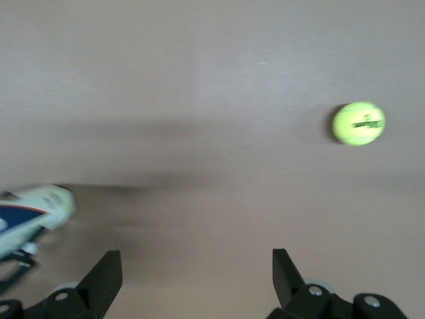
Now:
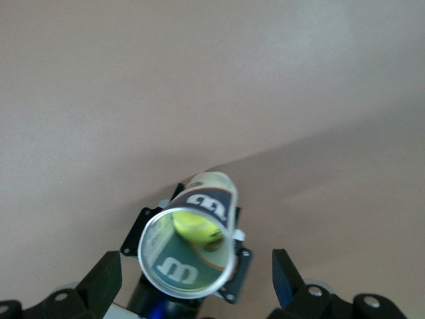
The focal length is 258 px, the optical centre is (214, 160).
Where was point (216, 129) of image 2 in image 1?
[72, 156]
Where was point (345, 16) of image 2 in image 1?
[191, 112]
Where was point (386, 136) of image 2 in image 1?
[198, 210]
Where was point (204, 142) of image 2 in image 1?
[60, 162]
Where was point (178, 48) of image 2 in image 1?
[59, 85]
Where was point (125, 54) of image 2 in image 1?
[15, 71]
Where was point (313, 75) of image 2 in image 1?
[157, 145]
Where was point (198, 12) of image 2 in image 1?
[82, 64]
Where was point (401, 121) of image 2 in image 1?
[212, 203]
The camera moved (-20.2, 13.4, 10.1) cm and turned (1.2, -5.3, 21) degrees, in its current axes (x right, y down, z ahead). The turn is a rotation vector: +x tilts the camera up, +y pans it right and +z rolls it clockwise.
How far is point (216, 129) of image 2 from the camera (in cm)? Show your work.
Match in image 1: (72, 156)
Lens distortion: small
With the camera's turn undone = (72, 156) rotated by (-1.2, 5.3, -21) degrees = (109, 206)
Disparity in x = 109 - 216 = -107 px
Pixels from centre = 109 - 214 = -105 px
Depth = (focal length * move right - pixels from centre * move ahead) / disparity = (258 * (-20.2) - (-105) * 10.1) / (-107) = (-5211.6 - (-1060.5)) / (-107) = -4151.1 / (-107) = 38.8 cm
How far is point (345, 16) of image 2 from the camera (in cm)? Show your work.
Match in image 1: (191, 112)
Lens distortion: small
With the camera's turn undone = (191, 112) rotated by (-1.2, 5.3, -21) degrees = (200, 125)
Disparity in x = 200 - 345 = -145 px
Pixels from centre = 200 - 214 = -14 px
Depth = (focal length * move right - pixels from centre * move ahead) / disparity = (258 * (-20.2) - (-14) * 10.1) / (-145) = (-5211.6 - (-141.4)) / (-145) = -5070.2 / (-145) = 35.0 cm
